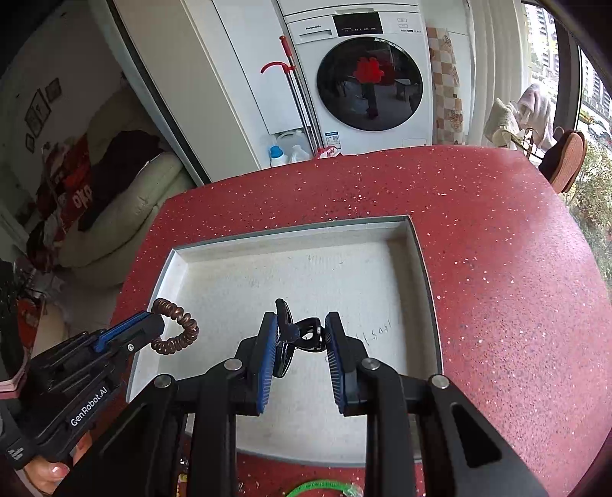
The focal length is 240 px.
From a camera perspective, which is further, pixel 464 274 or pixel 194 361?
pixel 194 361

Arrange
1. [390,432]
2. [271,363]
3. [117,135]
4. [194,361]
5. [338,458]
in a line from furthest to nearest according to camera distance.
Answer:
[117,135] > [194,361] > [338,458] > [271,363] > [390,432]

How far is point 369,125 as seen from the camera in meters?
0.984

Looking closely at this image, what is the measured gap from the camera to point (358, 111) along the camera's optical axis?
931 mm

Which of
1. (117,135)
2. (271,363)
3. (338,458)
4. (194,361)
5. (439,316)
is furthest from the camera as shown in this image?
(117,135)

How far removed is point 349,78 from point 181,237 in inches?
38.48

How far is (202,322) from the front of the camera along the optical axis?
244mm

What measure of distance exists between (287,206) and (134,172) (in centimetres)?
101.7

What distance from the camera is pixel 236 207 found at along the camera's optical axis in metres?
0.353

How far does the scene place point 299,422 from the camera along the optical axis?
0.526 ft

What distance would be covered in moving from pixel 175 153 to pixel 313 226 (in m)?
1.047

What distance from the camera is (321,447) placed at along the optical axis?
0.144 metres

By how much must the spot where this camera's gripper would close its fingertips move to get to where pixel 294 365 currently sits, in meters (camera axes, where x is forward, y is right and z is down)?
(0.061, -0.006, 0.054)

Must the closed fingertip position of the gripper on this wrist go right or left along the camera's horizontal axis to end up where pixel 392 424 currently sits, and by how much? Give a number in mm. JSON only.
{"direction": "right", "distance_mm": 23}

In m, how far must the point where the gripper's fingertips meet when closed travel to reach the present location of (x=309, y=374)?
0.080

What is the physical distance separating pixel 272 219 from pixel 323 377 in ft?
0.686

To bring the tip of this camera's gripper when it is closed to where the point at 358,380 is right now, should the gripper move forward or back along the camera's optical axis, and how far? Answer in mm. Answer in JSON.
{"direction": "back", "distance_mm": 60}

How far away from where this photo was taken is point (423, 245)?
0.226m

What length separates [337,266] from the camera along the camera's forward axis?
237 mm

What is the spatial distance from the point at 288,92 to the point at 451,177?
98.0 centimetres

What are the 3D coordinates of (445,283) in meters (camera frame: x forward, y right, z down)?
(0.196, 0.140, 0.021)

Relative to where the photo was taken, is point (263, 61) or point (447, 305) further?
point (263, 61)

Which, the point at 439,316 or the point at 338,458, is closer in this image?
the point at 338,458

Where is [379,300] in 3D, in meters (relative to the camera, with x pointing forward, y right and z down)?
(0.203, 0.072, 0.036)

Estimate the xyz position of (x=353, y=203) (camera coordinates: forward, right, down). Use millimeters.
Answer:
(288, 68, -73)

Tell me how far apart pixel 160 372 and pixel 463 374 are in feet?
1.025

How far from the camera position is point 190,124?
2.510ft
